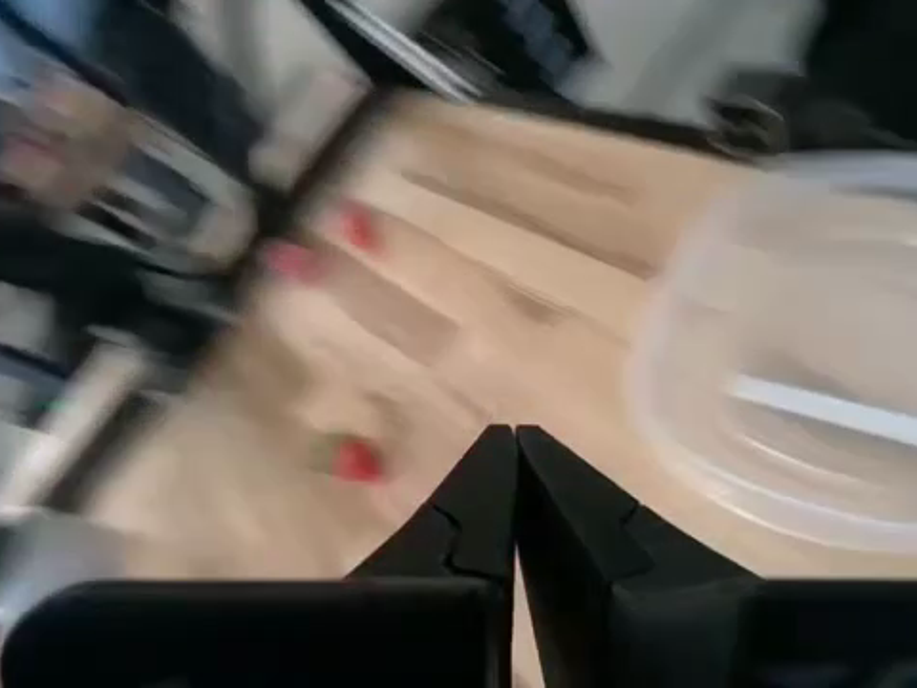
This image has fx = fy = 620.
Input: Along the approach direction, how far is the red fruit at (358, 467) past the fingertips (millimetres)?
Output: Ignoring sideways offset, the red fruit at (358, 467) is ahead of the fingertips along the tool axis by 271 millimetres.
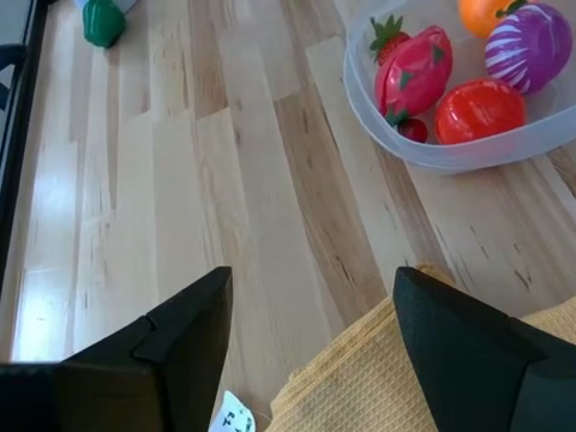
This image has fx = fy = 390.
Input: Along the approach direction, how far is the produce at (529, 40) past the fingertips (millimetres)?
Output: Ignoring sideways offset, the produce at (529, 40) is ahead of the fingertips along the tool axis by 173 millimetres.
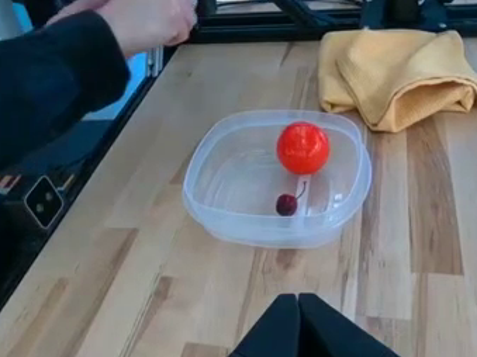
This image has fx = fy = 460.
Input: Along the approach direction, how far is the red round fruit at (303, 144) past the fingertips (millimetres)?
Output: Ignoring sideways offset, the red round fruit at (303, 144) is ahead of the fingertips along the tool axis by 363 millimetres.
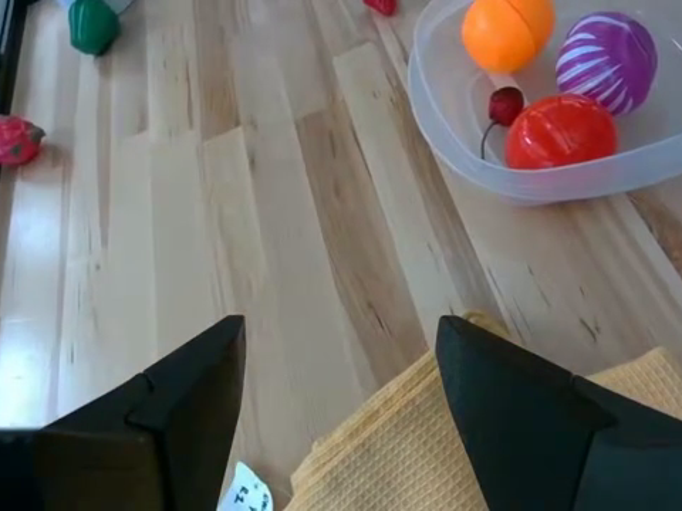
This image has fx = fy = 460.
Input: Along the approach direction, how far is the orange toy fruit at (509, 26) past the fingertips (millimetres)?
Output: Ignoring sideways offset, the orange toy fruit at (509, 26) is ahead of the fingertips along the tool axis by 213 millimetres.
